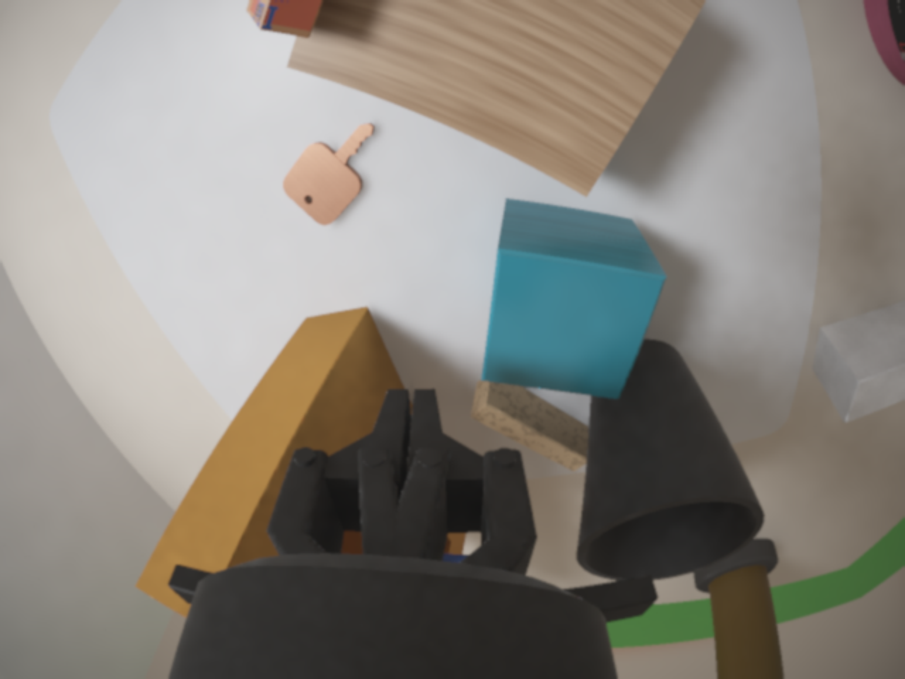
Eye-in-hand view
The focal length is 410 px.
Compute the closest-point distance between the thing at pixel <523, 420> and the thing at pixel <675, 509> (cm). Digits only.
1.3
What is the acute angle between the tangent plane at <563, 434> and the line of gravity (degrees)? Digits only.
0
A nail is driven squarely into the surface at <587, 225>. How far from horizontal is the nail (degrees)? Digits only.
0
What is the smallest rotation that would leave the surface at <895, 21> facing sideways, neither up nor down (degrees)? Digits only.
1
